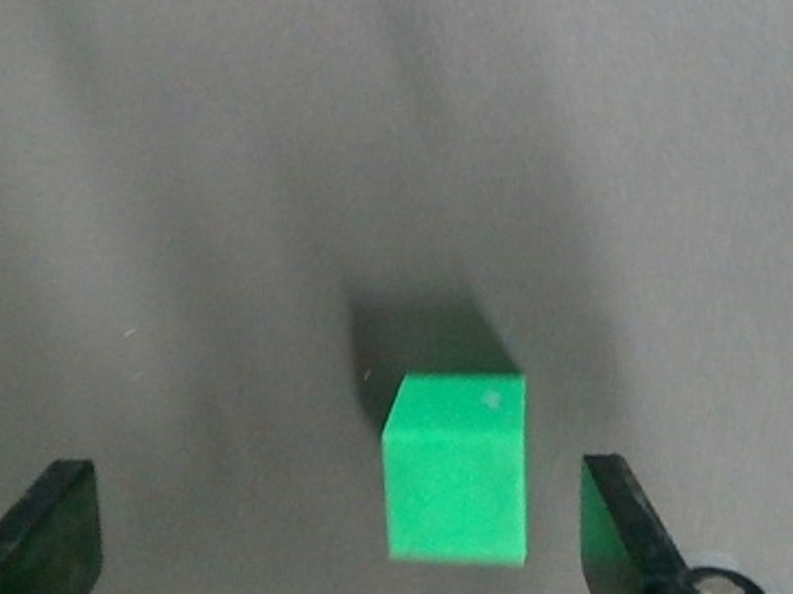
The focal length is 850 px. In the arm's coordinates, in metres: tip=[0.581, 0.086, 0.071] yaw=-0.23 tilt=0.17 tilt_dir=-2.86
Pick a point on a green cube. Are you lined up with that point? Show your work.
Green cube: pixel (455, 435)
Where the gripper would land: (392, 388)
Gap right in the image ≈ 0.018 m
Gap up in the image ≈ -0.004 m
Image right, in the arm's axes = (cos(yaw), sin(yaw)) = (cos(-0.23), sin(-0.23)) = (0.974, -0.228)
Image up, in the arm's axes = (-sin(yaw), cos(yaw)) = (0.228, 0.974)
Move = gap right * image right + gap up * image up = 0.018 * (0.974, -0.228) + (-0.004) * (0.228, 0.974) = (0.017, -0.008) m
New position = tip + move = (0.581, 0.086) + (0.017, -0.008) = (0.598, 0.078) m
Distance to move = sqrt(0.017^2 + (-0.008)^2) = 0.019 m
Lined up (within 0.02 m)? 0.019 < 0.02, so yes
